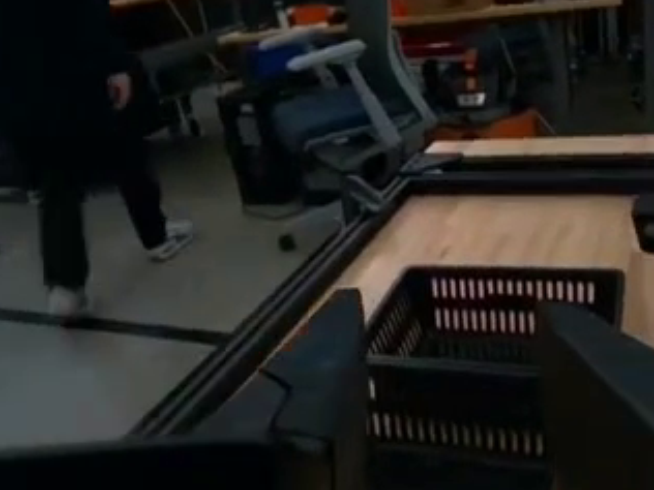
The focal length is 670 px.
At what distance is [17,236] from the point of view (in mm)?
3470

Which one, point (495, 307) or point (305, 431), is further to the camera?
point (495, 307)

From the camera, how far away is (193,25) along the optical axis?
3912 millimetres

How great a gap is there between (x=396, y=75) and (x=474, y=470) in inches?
75.86

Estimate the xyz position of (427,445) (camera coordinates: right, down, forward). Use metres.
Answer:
(0.059, 0.116, 0.389)

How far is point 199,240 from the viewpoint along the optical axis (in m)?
2.97

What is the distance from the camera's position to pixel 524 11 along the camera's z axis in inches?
92.94

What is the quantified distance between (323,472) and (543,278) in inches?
15.83

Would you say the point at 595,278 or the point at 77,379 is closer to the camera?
the point at 595,278

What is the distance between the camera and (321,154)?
2.39 meters

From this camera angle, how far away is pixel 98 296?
2.64 m

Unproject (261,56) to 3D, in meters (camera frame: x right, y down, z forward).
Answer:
(-0.260, -0.779, 2.805)

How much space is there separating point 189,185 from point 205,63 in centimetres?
78.4

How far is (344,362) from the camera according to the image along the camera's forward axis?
0.08 metres

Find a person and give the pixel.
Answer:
[34,67]

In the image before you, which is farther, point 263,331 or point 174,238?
point 174,238

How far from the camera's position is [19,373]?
7.370 feet

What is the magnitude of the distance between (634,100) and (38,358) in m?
2.50
